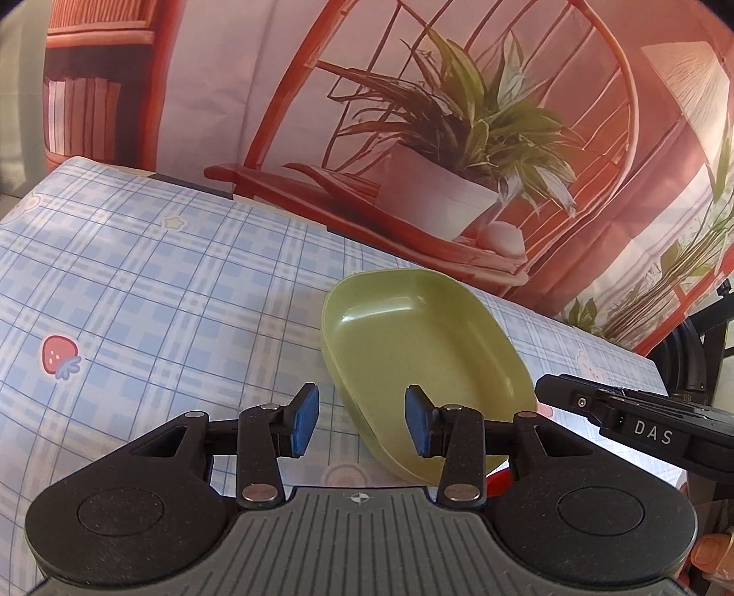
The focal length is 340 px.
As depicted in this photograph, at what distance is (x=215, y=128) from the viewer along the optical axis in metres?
0.30

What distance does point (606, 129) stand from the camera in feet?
0.92

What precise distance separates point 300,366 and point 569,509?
171 mm

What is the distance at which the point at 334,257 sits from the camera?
0.28 meters

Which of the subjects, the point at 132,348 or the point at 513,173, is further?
the point at 513,173

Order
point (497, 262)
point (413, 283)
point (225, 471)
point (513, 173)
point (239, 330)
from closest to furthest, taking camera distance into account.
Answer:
1. point (225, 471)
2. point (239, 330)
3. point (413, 283)
4. point (513, 173)
5. point (497, 262)

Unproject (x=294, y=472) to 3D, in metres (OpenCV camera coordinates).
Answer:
(-0.034, 0.083, 0.160)

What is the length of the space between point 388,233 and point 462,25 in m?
0.26

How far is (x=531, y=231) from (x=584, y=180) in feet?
0.35

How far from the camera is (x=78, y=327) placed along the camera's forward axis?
149mm

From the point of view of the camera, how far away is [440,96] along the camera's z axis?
281 millimetres

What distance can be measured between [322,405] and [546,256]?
0.42 metres

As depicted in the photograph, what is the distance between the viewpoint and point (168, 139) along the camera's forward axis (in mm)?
298

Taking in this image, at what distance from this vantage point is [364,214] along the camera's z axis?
15.45 inches

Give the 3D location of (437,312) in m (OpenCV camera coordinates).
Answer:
(0.057, 0.002, 0.250)

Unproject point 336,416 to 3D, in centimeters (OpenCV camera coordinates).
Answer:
(-1.4, 6.1, 18.9)

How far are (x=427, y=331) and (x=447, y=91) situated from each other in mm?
232

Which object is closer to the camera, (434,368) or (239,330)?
(239,330)

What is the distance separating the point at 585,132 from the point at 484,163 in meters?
0.14

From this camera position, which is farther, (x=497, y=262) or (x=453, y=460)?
(x=497, y=262)

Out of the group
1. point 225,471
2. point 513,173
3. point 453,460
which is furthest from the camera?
point 513,173

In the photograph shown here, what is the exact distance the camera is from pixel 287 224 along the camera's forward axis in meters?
0.28

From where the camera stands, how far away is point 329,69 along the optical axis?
0.862 feet
